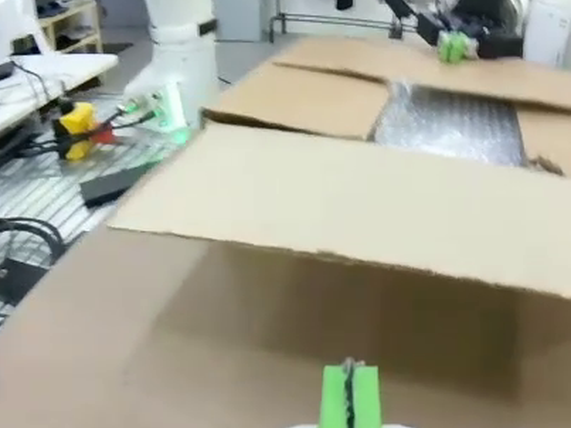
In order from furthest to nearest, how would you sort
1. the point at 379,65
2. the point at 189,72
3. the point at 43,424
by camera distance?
1. the point at 189,72
2. the point at 379,65
3. the point at 43,424

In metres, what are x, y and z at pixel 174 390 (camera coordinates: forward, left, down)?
(0.282, 0.067, 0.103)

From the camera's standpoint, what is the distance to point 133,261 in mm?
385

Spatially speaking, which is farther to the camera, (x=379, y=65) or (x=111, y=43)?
(x=111, y=43)

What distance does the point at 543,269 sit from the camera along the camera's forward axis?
0.209 m

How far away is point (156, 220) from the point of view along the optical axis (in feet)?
0.832

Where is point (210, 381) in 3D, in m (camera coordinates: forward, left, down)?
(0.288, 0.046, 0.099)

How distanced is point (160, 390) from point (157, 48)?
2.319ft

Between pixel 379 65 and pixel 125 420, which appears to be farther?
pixel 379 65

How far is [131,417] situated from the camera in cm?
26.6

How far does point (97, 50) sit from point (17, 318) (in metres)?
3.655

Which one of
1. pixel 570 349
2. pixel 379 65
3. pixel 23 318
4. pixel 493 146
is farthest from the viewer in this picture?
pixel 379 65

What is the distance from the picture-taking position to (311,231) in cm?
24.0

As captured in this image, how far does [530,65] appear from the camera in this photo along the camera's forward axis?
1.597ft

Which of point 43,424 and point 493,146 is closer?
point 43,424

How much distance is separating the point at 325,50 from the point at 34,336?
0.375 metres

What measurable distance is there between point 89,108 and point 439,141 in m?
0.687

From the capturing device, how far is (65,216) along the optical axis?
0.709 m

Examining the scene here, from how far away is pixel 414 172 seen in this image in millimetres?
289

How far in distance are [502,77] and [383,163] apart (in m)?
0.228

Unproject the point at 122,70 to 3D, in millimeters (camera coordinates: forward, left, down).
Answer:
(3699, 1271, -1124)

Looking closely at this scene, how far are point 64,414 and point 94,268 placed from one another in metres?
0.138

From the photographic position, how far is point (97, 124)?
2.823ft
